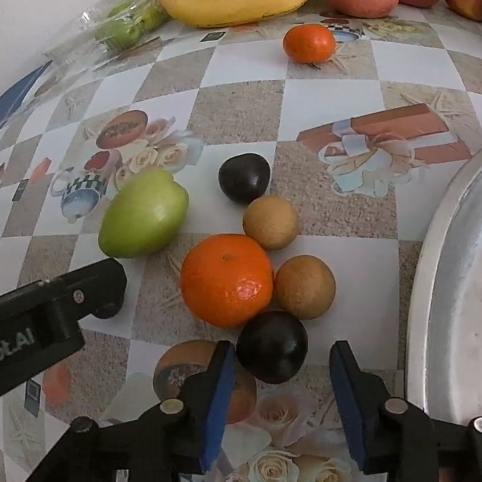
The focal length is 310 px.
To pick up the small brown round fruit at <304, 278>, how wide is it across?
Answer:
2.5 cm
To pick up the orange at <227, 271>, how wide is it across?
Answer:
3.9 cm
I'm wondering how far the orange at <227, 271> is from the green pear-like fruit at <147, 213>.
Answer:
I get 5.4 cm.
